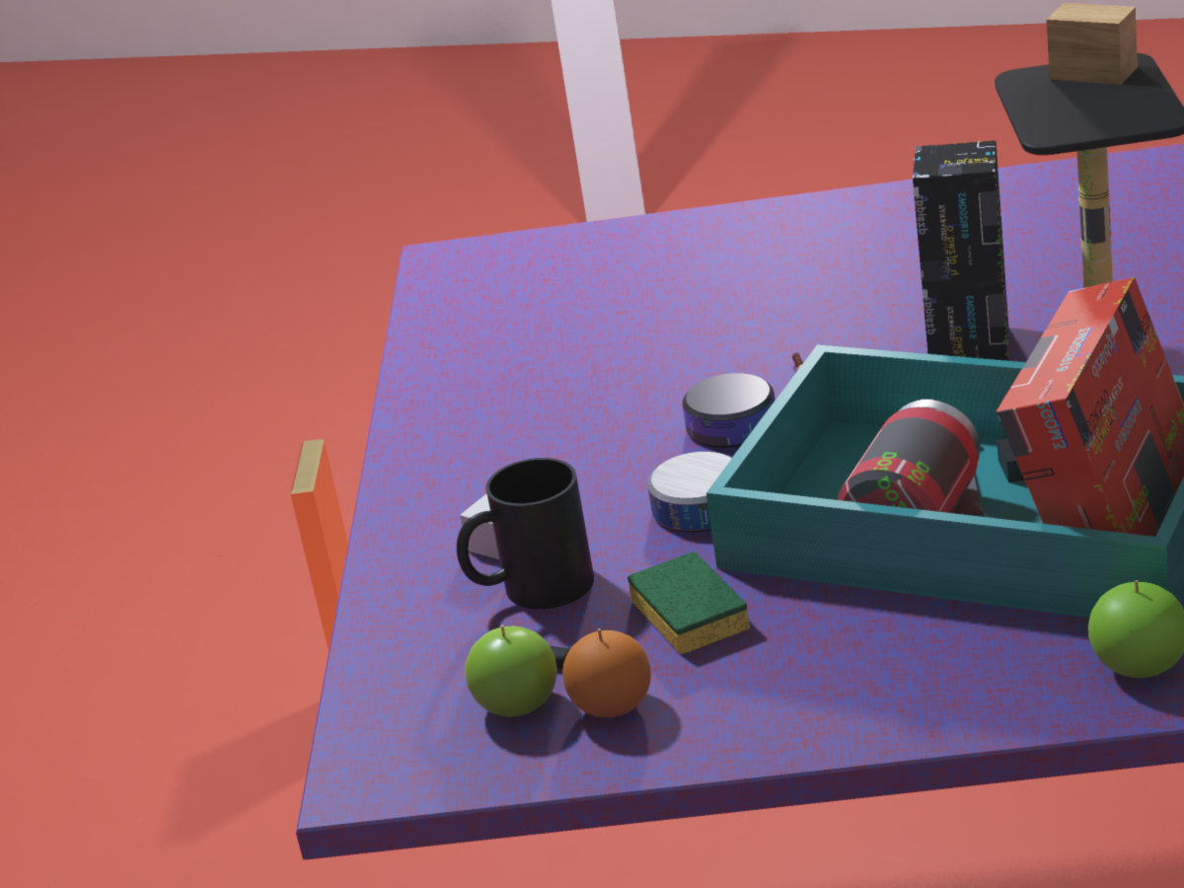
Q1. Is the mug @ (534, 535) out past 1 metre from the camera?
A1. yep

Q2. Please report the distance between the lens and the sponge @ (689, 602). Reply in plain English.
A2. About 1.92 metres.

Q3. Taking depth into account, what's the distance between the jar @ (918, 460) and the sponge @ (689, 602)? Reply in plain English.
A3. Estimated: 0.22 metres.

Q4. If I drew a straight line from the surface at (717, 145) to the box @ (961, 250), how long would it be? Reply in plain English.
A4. The distance is about 2.90 metres.

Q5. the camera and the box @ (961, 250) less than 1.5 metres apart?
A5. nope

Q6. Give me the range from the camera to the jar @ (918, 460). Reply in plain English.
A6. 1.93 metres from the camera.

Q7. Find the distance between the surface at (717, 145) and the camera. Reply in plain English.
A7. It's roughly 5.05 metres from the lens.

